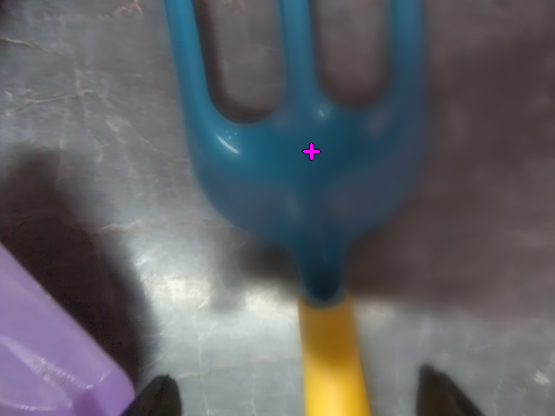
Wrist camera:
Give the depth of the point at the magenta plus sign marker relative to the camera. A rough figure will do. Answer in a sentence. The distance between the camera and the point at the magenta plus sign marker comes out to 11 centimeters.
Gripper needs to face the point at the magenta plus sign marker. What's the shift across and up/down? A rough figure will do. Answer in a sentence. The lateral and vertical move bringing the gripper in line with the point at the magenta plus sign marker is 0 centimeters right and 5 centimeters up.
